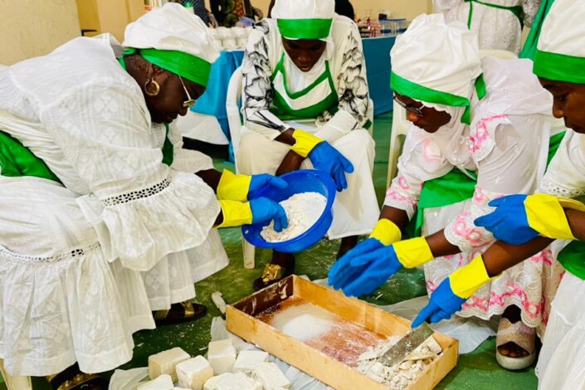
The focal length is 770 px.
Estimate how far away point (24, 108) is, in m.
1.89
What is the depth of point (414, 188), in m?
2.39
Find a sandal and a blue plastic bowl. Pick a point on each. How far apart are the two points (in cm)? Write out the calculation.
Sandal: at (179, 314), depth ≈ 238.4 cm
Blue plastic bowl: at (294, 188), depth ≈ 252.1 cm
Offset across the image ≈ 51.7 cm
Depth offset = 252.1 - 238.4 = 13.7 cm
Straight-line distance = sqrt(offset across the image^2 + depth offset^2) = sqrt(51.7^2 + 13.7^2) = 53.5 cm
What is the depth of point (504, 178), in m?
2.08
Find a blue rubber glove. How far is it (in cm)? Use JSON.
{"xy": [529, 217], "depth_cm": 180.4}
